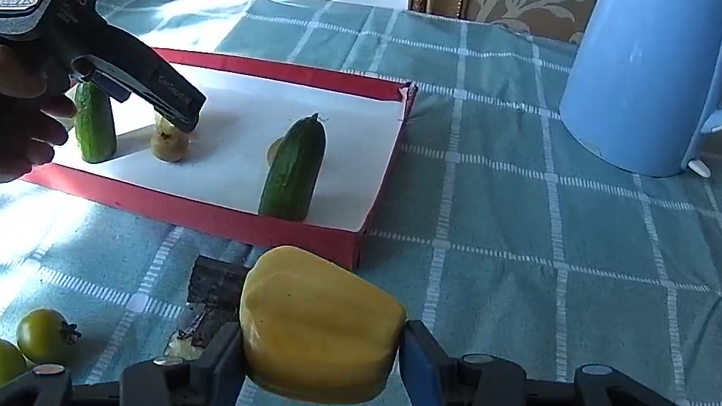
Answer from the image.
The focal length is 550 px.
Query: Someone named the side of the blue kettle that the yellow pepper at pixel column 319, row 335 is on and got it right. Which side did they name, right or left?
Result: Left.
Query: In the camera's image, would moving the blue kettle straight to the right head it toward the yellow pepper at pixel column 319, row 335?
Result: No.
Query: If the camera were focused on the blue kettle, would switching to the yellow pepper at pixel column 319, row 335 mean focusing nearer?
Result: Yes.
Query: Would the yellow pepper at pixel column 319, row 335 need a longer hook than the blue kettle to pull it in to the camera?
Result: No.
